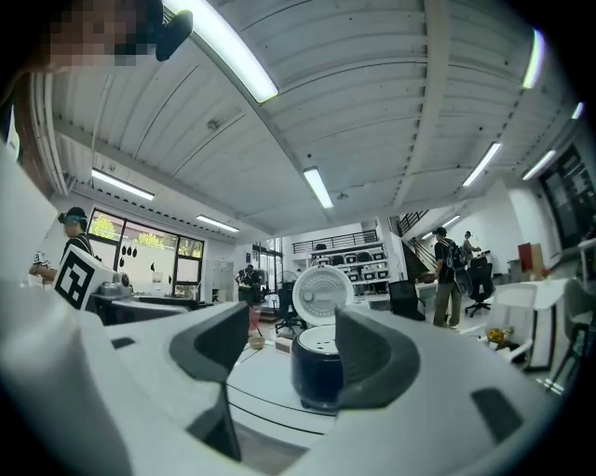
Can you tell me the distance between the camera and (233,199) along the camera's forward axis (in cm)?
283.0

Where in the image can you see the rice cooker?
(315, 369)

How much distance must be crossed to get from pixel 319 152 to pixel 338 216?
7.827 ft

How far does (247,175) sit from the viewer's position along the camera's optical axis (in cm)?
216.6

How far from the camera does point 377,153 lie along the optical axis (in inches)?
69.72

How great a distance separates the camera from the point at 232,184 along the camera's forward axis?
2.353 meters

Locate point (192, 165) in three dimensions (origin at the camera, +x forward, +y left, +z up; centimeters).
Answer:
(179.2, 151.0, 111.8)

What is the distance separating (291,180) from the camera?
2374mm

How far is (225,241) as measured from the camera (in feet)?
16.227

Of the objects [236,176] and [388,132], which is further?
[236,176]

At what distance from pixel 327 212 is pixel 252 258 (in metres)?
3.204

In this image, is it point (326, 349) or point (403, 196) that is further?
point (403, 196)

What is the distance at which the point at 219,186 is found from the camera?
236.4 cm

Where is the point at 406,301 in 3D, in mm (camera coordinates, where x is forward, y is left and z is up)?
(1837, -1958, -1076)

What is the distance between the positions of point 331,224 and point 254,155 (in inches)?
113.47

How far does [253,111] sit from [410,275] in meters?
7.239

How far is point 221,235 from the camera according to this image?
484.1 cm

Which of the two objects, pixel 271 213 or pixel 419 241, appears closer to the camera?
pixel 271 213
